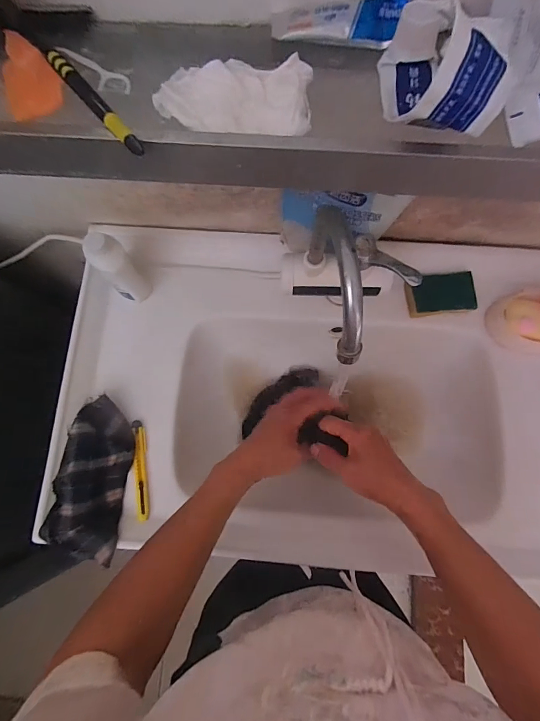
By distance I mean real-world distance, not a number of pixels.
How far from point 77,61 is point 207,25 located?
104mm

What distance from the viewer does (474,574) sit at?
1.089 feet

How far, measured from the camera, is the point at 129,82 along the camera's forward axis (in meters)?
0.277

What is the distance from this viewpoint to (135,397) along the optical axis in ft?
1.820

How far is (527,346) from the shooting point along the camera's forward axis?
1.760ft

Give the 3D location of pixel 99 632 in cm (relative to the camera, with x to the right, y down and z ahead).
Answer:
(-13.9, 22.1, 29.8)

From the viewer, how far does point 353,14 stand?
0.865 ft

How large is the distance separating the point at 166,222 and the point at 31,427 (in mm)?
448

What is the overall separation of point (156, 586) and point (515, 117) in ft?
1.535

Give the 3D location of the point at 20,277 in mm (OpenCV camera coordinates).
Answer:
(-452, -151, 663)

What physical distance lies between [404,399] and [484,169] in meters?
0.360

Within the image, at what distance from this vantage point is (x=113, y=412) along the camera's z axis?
21.11 inches

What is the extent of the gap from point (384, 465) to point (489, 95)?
0.327 metres

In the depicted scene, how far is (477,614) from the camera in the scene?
0.320 m

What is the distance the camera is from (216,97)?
0.259 m

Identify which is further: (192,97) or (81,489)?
(81,489)

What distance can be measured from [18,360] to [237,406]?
0.404 m

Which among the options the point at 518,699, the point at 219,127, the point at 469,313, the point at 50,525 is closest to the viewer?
the point at 219,127

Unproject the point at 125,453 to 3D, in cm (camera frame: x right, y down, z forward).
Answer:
(-20.5, 13.2, 52.0)

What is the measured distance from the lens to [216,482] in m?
0.410

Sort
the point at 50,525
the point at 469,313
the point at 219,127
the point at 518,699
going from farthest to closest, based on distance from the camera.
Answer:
the point at 469,313 > the point at 50,525 > the point at 518,699 > the point at 219,127

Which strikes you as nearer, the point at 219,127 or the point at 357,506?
the point at 219,127

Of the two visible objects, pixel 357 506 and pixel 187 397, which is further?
pixel 187 397
